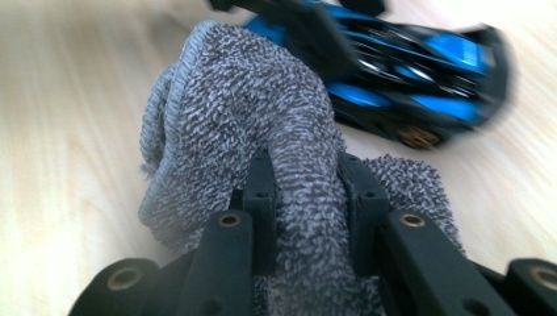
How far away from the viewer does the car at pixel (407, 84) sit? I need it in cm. 14.5
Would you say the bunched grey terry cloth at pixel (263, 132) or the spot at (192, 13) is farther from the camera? spot at (192, 13)
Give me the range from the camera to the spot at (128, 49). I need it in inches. 7.7
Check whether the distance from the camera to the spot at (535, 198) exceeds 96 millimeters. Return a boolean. true
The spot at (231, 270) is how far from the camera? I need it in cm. 5.0
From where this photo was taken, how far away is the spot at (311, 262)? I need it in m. 0.060
